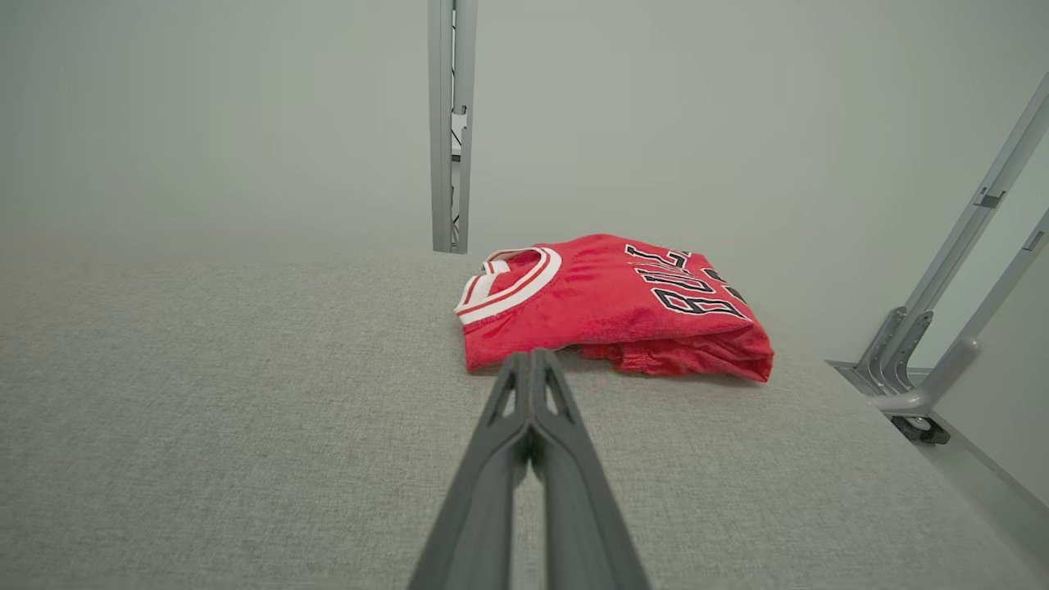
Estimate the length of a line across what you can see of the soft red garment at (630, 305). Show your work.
True size ≈ 22.2 cm
Edge pixels: (461, 299), (750, 310)
Apparent size = sqrt((750 - 461)^2 + (310 - 299)^2) = 289 px
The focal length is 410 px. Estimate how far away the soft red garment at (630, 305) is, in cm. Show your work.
Distance from the camera = focal length * true size / apparent size = 410 * 22.2 / 289 = 31.5 cm
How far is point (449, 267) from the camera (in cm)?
45.0
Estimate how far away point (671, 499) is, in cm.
22.3
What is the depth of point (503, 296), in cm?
30.8
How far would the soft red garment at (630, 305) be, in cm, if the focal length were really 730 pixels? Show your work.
Distance from the camera = focal length * true size / apparent size = 730 * 22.2 / 289 = 56.1 cm
